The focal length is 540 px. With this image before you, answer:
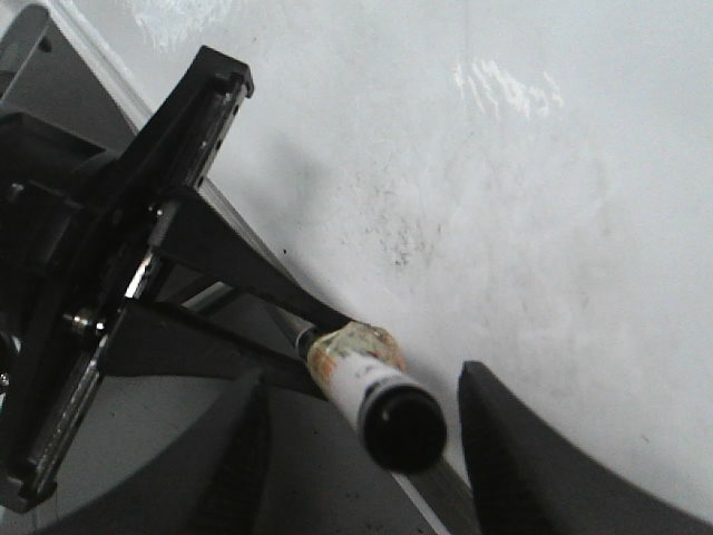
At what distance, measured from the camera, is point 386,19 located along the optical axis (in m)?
0.241

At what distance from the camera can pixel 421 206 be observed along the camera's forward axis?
23.2cm

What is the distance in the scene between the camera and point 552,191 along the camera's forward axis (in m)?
0.192

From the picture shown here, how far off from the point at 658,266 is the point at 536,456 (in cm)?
11.9

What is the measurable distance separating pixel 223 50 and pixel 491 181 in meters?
0.209

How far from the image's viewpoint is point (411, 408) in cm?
10.8

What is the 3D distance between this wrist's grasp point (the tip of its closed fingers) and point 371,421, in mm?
9

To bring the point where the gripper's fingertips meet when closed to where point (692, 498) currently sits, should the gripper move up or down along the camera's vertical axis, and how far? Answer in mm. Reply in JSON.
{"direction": "down", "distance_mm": 42}

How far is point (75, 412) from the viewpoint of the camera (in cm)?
17.2

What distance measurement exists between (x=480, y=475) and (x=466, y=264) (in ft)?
0.430

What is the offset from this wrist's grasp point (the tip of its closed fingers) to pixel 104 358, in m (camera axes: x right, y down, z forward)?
(-0.077, -0.002, 0.045)

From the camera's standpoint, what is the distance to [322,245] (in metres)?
0.277

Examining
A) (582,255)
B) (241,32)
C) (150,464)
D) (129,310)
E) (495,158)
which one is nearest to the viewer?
(150,464)

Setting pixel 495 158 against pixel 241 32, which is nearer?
pixel 495 158

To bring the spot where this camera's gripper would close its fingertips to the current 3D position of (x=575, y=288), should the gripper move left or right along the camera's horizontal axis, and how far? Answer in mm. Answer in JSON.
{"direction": "right", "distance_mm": 73}

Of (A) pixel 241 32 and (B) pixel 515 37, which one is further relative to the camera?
(A) pixel 241 32

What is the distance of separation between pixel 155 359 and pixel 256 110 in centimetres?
18.7

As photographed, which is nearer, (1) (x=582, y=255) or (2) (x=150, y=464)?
(2) (x=150, y=464)

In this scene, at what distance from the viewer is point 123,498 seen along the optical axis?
7.0cm

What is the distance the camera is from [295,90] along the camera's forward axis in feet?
0.940

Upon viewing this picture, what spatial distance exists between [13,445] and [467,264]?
0.535ft

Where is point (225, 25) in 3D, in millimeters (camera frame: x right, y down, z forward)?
(-82, -140, 334)

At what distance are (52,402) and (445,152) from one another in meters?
0.165

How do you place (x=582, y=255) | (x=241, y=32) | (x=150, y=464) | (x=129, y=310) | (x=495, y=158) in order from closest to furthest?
(x=150, y=464)
(x=129, y=310)
(x=582, y=255)
(x=495, y=158)
(x=241, y=32)

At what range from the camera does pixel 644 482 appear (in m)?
0.175

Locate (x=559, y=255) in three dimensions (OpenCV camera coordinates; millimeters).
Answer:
(70, 0, 191)

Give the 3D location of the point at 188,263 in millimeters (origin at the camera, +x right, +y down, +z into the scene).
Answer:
(-53, 2, 168)
